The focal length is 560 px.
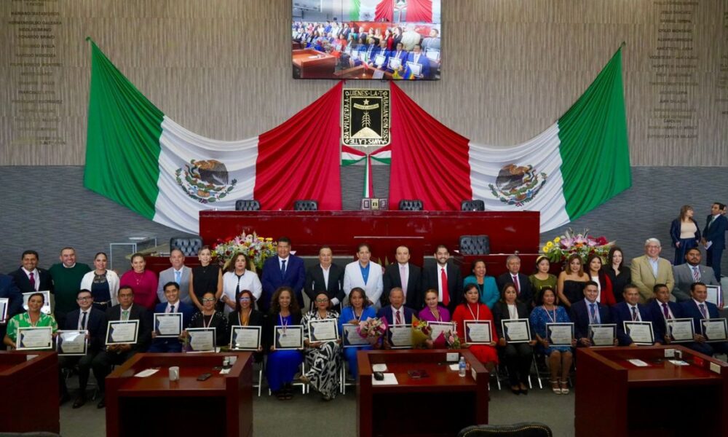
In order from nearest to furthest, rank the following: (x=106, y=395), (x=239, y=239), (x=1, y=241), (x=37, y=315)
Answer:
(x=106, y=395) → (x=37, y=315) → (x=239, y=239) → (x=1, y=241)

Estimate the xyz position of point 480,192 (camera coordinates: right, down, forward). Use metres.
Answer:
(2.31, -0.52, 11.12)

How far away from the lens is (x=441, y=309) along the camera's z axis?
20.1 ft

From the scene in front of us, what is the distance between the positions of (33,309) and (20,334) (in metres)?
0.43

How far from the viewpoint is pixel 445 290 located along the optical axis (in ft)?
22.3

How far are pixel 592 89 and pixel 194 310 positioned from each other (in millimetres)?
8801

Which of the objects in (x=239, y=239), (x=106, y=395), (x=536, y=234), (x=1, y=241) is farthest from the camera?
(x=1, y=241)

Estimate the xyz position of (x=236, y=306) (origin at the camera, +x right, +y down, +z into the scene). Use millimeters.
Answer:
(-1475, 1013, 6438)

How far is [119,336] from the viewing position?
5730 millimetres

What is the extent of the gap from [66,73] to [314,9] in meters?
4.93

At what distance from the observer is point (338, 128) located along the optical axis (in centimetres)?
1102

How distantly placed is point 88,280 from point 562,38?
379 inches

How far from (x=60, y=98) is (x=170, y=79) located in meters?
2.11

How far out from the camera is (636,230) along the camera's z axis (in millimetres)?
11430

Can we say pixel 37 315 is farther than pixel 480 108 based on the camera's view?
No

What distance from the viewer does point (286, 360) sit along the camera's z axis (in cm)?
564

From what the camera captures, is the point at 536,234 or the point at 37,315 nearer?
the point at 37,315

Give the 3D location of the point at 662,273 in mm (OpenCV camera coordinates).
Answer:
(3788, 698, 7086)

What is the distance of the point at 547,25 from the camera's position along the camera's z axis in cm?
1119

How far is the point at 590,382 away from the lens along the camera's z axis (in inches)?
175

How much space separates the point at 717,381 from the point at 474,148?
24.3 ft

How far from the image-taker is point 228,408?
3.88 metres
